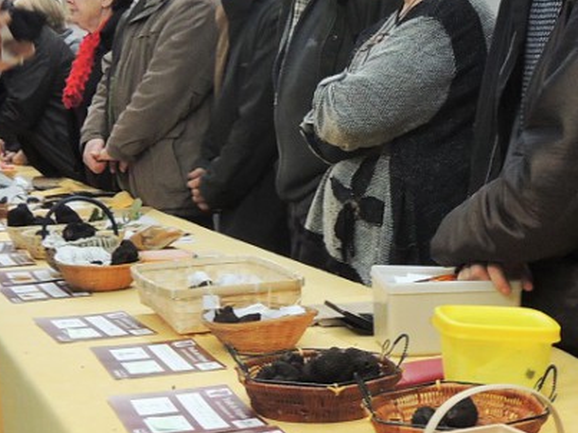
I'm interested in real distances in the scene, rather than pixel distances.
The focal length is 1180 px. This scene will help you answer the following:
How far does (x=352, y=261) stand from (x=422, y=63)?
537 millimetres

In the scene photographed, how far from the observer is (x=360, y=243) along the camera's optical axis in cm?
289

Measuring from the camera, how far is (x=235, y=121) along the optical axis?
12.8ft

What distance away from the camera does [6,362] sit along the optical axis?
204cm

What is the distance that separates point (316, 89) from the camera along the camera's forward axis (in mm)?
3087

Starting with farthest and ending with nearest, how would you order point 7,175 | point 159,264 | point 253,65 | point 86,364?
point 7,175 > point 253,65 > point 159,264 > point 86,364

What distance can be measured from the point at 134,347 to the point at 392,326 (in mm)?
450

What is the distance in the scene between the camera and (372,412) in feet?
4.83

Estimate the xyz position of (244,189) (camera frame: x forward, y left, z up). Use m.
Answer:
(3.86, 0.14, 0.08)

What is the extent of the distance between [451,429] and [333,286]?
1.23 m

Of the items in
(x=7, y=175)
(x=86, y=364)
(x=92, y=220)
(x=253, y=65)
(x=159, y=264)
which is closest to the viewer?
(x=86, y=364)

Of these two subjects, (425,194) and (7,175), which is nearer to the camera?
(425,194)

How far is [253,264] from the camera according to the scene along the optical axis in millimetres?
2512

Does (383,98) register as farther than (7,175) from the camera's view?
No

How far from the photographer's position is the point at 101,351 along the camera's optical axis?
201 cm

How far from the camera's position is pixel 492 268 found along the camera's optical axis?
6.65 feet

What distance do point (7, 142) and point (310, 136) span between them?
379 centimetres

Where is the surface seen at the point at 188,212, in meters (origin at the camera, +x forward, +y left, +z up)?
(4.20, 0.35, 0.01)

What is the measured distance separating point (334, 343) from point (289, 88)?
1.51 meters

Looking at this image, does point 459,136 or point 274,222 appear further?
point 274,222

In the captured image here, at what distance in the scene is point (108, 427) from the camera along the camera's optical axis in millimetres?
1583

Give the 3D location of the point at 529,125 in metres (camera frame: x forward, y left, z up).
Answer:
(1.96, -0.40, 0.15)

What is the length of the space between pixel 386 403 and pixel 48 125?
3.98m
